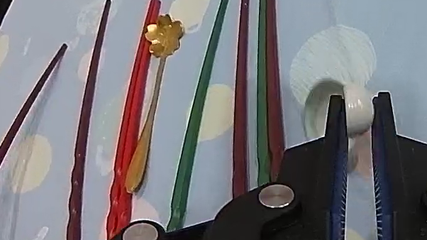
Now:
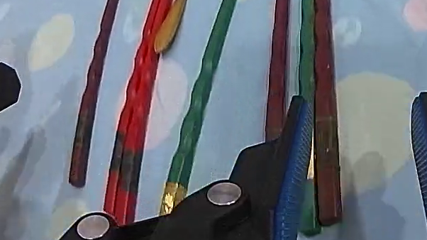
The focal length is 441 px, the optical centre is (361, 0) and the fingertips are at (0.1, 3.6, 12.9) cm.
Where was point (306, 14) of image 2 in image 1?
[262, 162]
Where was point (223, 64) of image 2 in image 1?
[189, 211]
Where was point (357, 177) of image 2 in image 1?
out of view
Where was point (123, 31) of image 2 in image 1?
[96, 162]
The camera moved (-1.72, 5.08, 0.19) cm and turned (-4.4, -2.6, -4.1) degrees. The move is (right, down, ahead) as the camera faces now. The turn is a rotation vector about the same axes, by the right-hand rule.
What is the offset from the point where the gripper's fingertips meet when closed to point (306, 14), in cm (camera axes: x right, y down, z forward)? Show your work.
Same point in image 1: (262, 162)
Lens distortion: too large to triangulate
Depth by eye ≈ 19.9 cm
Right of the camera = (x - centre x) × depth / focal length = (306 - 361) × 19.9 / 441 = -2.5 cm
Down from the camera = (y - centre y) × depth / focal length = (14 - 0) × 19.9 / 441 = 0.6 cm
Offset = (right, down, depth) - fingertips = (-2.5, 0.6, 19.9) - (0.1, 3.6, 12.9) = (-2.6, -3.0, 7.0) cm
If I closed now, would that point be between the fingertips? no
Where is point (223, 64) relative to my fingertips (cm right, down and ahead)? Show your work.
Same point in image 1: (189, 211)
Lens distortion: too large to triangulate
Depth by eye ≈ 19.5 cm
Right of the camera ≈ -6.4 cm
Down from the camera ≈ 2.9 cm
Offset = (right, down, depth) - fingertips = (-6.4, 2.9, 19.5) - (0.1, 3.6, 12.9) = (-6.5, -0.7, 6.6) cm
If I closed now, would that point be between the fingertips? no
